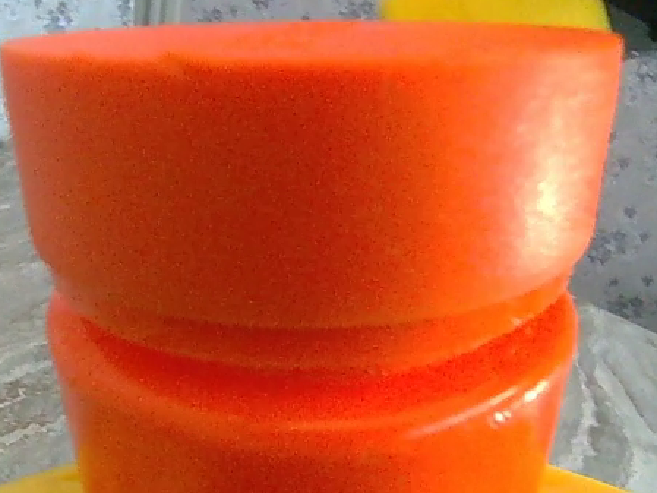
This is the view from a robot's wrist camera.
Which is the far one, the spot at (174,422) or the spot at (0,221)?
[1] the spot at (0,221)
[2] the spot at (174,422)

1

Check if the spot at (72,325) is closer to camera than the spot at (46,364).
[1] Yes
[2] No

1

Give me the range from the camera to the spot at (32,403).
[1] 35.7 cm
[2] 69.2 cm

1

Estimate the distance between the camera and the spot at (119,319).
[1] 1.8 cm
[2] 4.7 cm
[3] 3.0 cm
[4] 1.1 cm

2

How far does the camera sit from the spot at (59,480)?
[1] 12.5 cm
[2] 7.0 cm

2

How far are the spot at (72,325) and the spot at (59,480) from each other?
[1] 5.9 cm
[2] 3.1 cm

2

